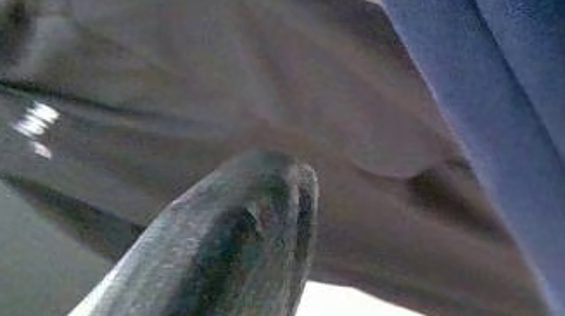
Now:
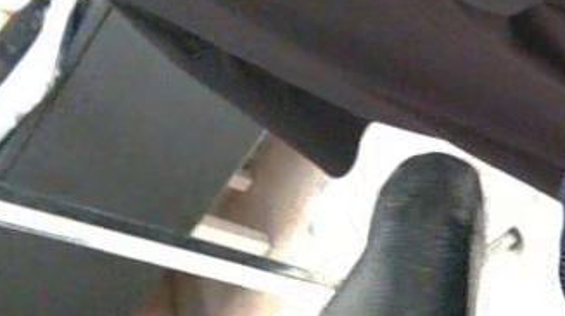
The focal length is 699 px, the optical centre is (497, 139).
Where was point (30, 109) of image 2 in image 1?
out of view
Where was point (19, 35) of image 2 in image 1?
out of view
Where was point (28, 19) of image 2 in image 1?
out of view
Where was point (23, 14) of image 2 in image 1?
out of view
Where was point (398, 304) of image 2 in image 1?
on the gripper
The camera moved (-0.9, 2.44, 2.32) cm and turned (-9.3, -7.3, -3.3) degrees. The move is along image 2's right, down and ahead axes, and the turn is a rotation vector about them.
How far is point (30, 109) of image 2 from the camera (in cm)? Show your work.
Match in image 1: out of view, so can't triangulate
Estimated depth ≈ 106.4 cm
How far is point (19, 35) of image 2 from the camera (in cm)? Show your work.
Match in image 1: out of view, so can't triangulate
Estimated depth ≈ 110.8 cm
